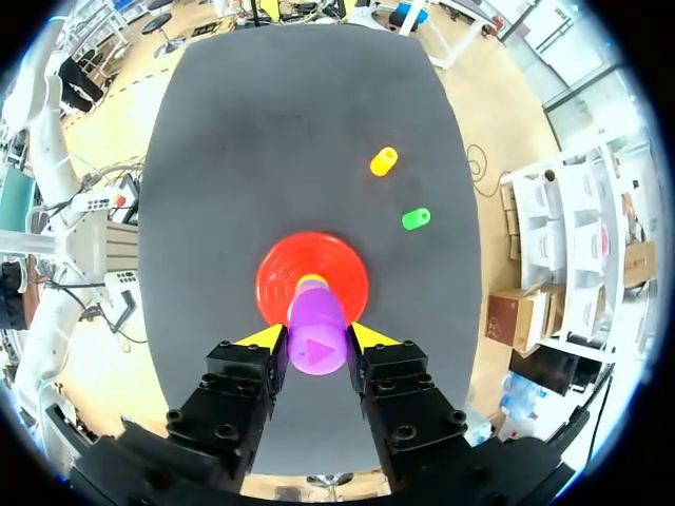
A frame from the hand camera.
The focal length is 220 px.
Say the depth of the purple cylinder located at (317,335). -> The camera is 10.0 cm from the purple cylinder located at (317,335).
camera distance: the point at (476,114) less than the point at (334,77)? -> No.
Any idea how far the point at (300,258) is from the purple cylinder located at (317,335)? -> Estimated: 22.7 cm.
